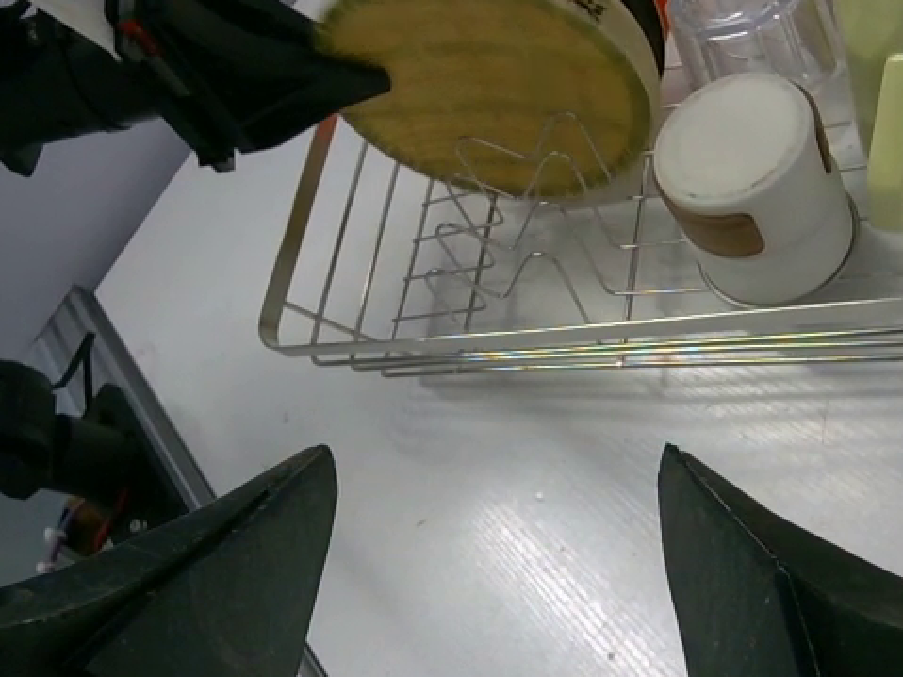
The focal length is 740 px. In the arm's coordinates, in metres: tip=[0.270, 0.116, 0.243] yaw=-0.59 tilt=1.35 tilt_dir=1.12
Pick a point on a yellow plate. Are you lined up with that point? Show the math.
Yellow plate: pixel (487, 78)
Spot straight below the gripper: (785, 605)
Error right in the image ≈ -0.084 m
Error up in the image ≈ 0.252 m
Image right, in the arm's axes = (cos(yaw), sin(yaw)) = (cos(-0.59), sin(-0.59)) = (0.831, -0.556)
Image up, in the arm's axes = (-sin(yaw), cos(yaw)) = (0.556, 0.831)
Move = error right × image right + error up × image up = -0.084 × (0.831, -0.556) + 0.252 × (0.556, 0.831) = (0.070, 0.256) m
Goal = tip + move = (0.270, 0.116) + (0.070, 0.256) = (0.340, 0.372) m
Distance to move = √(0.070² + 0.256²) = 0.265 m
Lined up (within 0.02 m)? 0.265 ≥ 0.02, so no
